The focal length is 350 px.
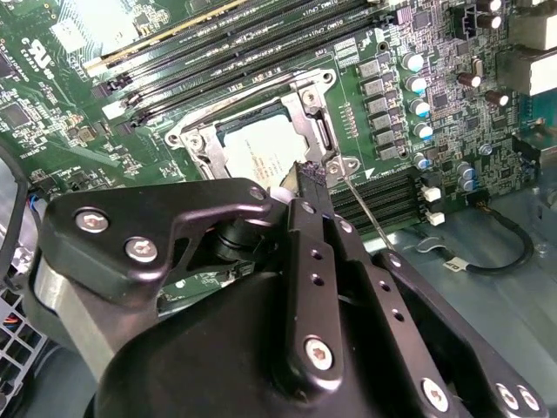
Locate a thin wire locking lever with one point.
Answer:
[370, 215]

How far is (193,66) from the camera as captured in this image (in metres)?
0.177

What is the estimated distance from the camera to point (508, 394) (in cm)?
7.8

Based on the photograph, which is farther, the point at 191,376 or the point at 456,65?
the point at 456,65

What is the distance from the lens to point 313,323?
69mm

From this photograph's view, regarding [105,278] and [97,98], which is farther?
[97,98]

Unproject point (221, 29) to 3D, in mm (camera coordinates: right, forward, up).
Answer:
(-28, 169, 88)

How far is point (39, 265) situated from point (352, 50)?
0.169m

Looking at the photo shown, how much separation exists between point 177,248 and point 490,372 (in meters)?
0.085

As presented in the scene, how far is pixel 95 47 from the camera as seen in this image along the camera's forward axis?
0.565 feet

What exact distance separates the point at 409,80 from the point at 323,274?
14.5 cm

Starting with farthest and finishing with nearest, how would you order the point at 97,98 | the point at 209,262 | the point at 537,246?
the point at 537,246
the point at 97,98
the point at 209,262

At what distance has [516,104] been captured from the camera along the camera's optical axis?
0.200 metres

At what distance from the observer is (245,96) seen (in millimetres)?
188

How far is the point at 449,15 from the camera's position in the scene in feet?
0.570

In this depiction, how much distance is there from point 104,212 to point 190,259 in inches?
1.24

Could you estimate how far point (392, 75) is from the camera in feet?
0.614

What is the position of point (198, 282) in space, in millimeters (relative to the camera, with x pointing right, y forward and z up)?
(-60, 261, -57)
